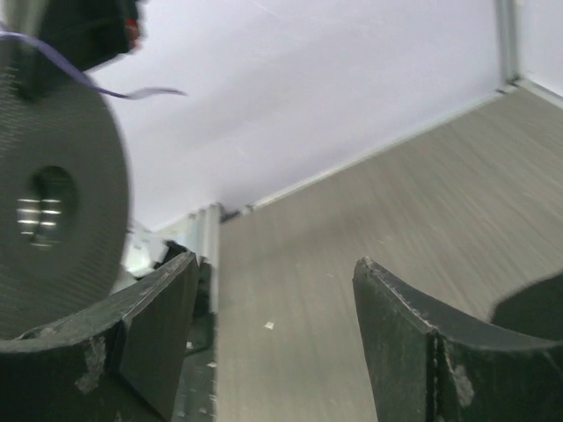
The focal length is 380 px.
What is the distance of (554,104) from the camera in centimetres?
69.5

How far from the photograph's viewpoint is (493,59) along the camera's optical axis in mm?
812

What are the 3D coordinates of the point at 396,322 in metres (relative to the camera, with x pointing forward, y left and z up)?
(0.093, -0.028, -0.027)

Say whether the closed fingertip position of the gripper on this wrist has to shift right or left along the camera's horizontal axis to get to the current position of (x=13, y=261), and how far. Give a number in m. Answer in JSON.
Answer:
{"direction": "left", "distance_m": 0.146}

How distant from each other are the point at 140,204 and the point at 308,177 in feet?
1.382

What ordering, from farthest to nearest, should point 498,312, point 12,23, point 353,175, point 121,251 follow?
1. point 353,175
2. point 498,312
3. point 121,251
4. point 12,23

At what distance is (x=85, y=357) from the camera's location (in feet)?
0.208

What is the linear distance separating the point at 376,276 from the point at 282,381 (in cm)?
47.4

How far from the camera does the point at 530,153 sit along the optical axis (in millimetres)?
637

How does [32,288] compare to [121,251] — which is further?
[121,251]

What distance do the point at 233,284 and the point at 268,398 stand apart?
9.64 inches

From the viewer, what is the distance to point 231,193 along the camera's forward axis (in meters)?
0.951

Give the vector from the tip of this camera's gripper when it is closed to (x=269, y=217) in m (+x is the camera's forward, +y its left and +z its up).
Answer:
(0.678, 0.023, 0.005)

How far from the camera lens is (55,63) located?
224 mm

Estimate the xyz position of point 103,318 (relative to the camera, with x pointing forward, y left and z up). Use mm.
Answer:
(82, 38, -23)

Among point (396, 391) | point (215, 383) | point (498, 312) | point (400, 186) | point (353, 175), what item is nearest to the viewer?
point (396, 391)

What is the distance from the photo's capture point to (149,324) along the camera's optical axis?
94 millimetres

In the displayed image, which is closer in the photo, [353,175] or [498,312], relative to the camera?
[498,312]

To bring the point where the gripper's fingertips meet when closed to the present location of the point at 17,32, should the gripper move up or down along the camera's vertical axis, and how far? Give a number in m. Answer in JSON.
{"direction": "up", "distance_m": 0.119}

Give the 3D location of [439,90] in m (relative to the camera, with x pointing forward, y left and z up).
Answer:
(0.844, -0.351, 0.267)

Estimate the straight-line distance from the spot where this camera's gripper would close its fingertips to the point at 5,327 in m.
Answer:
0.163

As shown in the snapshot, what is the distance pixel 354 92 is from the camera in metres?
0.827

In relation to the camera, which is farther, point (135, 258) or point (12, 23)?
point (135, 258)

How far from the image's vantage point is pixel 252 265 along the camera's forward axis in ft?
2.423

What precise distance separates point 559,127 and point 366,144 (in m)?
0.378

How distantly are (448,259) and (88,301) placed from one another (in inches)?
19.01

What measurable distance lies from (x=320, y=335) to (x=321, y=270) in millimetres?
124
